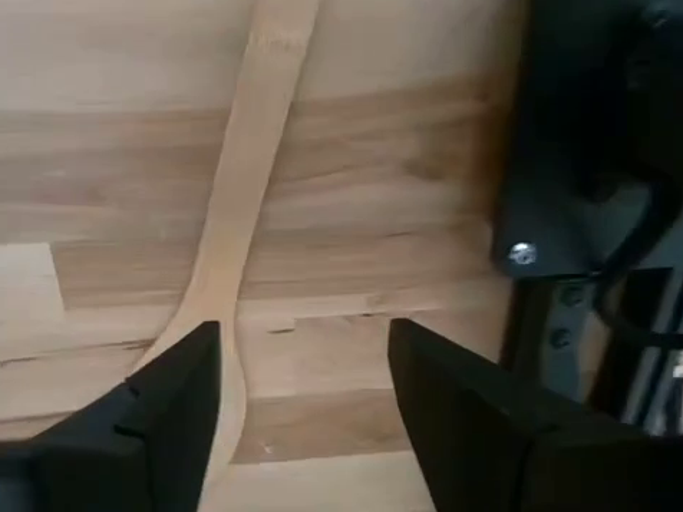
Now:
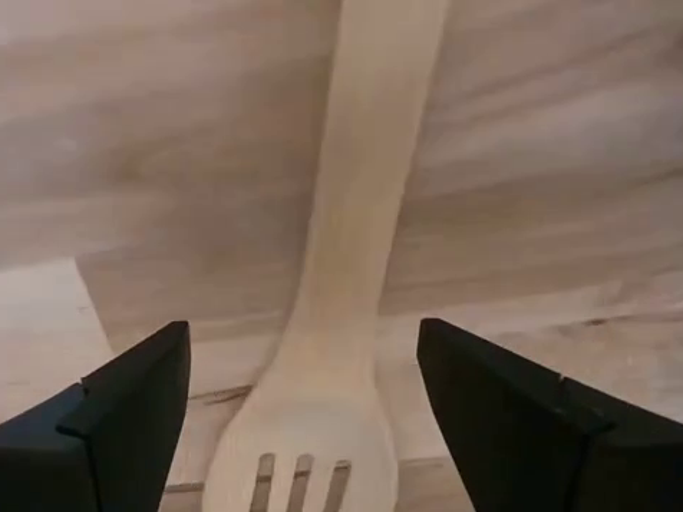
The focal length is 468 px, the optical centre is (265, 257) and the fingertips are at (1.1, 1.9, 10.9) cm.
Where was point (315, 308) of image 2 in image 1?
[200, 292]
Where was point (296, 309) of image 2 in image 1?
[188, 291]
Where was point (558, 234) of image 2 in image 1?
[343, 261]
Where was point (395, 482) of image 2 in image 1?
[243, 415]
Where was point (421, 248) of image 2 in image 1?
[263, 260]
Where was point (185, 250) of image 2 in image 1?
[121, 246]
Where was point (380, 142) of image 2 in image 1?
[243, 197]
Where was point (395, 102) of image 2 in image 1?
[252, 176]
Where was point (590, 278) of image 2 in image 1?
[363, 288]
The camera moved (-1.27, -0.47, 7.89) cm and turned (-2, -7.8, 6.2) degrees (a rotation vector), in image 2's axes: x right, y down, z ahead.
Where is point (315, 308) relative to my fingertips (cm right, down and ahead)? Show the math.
Same point in image 1: (200, 292)
Lens distortion: small
Without the rotation = (200, 292) rotated by (2, 7.8, -6.2) degrees = (267, 279)
Shift in x = 267 - 315 = -48 px
Pixels from centre = 267 - 265 = 2 px
Depth = (focal length · move right - pixels from centre · move ahead) / shift = (468 · (-1.27) - 2 · 7.89) / (-48) = (-594.36 - 15.78) / (-48) = -610.14 / (-48) = 12.7 cm
Right of the camera = (x - centre x) · depth / focal length = (315 - 265) · 12.7 / 468 = 1.4 cm
Down from the camera = (y - centre y) · depth / focal length = (308 - 257) · 12.7 / 468 = 1.4 cm
Offset = (right, down, depth) - fingertips = (1.4, 1.4, 12.7) - (1.1, 1.9, 10.9) = (0.3, -0.5, 1.8) cm
Between the fingers? no
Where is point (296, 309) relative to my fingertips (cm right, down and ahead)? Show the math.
Same point in image 1: (188, 291)
Lens distortion: small
Without the rotation = (188, 291) rotated by (2, 7.8, -6.2) degrees = (256, 279)
Shift in x = 256 - 296 = -40 px
Pixels from centre = 256 - 265 = -9 px
Depth = (focal length · move right - pixels from centre · move ahead) / shift = (468 · (-1.27) - (-9) · 7.89) / (-40) = (-594.36 - (-71.01)) / (-40) = -523.35 / (-40) = 13.1 cm
Right of the camera = (x - centre x) · depth / focal length = (296 - 265) · 13.1 / 468 = 0.9 cm
Down from the camera = (y - centre y) · depth / focal length = (309 - 257) · 13.1 / 468 = 1.5 cm
Offset = (right, down, depth) - fingertips = (0.9, 1.5, 13.1) - (1.1, 1.9, 10.9) = (-0.2, -0.4, 2.2) cm
Between the fingers? no
